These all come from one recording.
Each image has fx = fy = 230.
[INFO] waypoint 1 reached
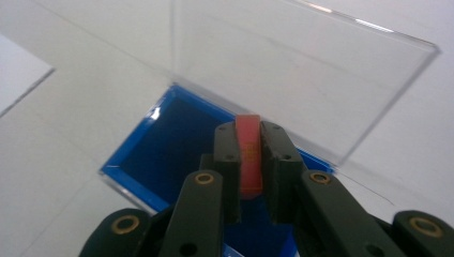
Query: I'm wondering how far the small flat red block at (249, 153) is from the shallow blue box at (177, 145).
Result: Roughly 3 inches
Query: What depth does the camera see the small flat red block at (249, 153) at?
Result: Roughly 4 inches
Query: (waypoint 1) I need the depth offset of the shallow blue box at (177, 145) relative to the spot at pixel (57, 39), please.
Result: Roughly -3 inches
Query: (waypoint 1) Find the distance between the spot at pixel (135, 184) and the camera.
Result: Roughly 6 inches
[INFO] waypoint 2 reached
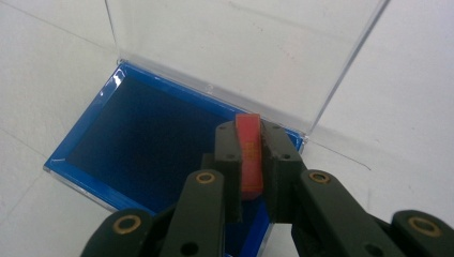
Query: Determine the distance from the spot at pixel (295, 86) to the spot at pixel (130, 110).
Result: Roughly 4 inches
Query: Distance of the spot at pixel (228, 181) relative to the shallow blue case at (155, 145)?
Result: Roughly 3 inches
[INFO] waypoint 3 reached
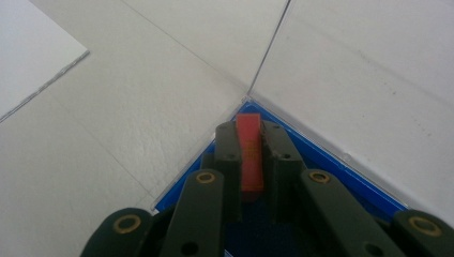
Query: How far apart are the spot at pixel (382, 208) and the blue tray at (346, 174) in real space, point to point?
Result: Roughly 1 inch
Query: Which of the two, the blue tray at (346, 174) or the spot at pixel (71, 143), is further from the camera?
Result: The spot at pixel (71, 143)
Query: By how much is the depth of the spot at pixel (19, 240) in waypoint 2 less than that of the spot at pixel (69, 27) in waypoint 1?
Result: 4 inches
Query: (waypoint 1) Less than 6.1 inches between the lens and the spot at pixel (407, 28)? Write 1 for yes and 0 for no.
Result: 0
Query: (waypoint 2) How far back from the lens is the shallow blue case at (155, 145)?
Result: Roughly 6 inches
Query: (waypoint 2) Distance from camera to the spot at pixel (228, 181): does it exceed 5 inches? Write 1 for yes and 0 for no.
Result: 0
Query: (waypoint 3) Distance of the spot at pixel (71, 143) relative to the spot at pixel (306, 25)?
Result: Roughly 8 inches
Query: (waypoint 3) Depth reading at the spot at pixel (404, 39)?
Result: Roughly 7 inches
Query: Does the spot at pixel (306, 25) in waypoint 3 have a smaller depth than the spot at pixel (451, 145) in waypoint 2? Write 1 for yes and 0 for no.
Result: 0
